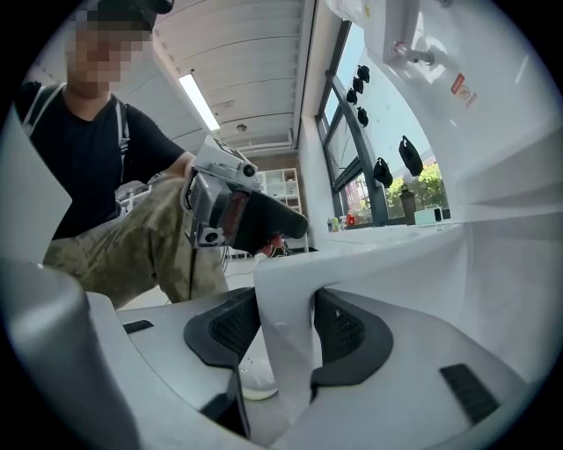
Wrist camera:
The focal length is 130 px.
Let me know the depth of the spot at 315,287. Give it in m. Use a full sentence. -> Measured from the camera, the spot at 315,287 is 0.09 m away.
Depth check: is the spot at 361,173 in front of the spot at 225,129 from the camera's point of view? -> Yes.
How far is the spot at 310,145 from me, looking through this camera, in m? Use a full sentence. -> The spot at 310,145 is at a depth of 2.11 m.
Out of the spot at 239,109 and the spot at 302,263, which one is the farther away? Use a full sentence. -> Between the spot at 239,109 and the spot at 302,263, the object deeper in the scene is the spot at 239,109.
Measure the straight-line distance from the spot at 361,173 to the spot at 302,263. Give it in m. Use a full sentence. -> The actual distance between the spot at 361,173 and the spot at 302,263 is close to 1.56 m.
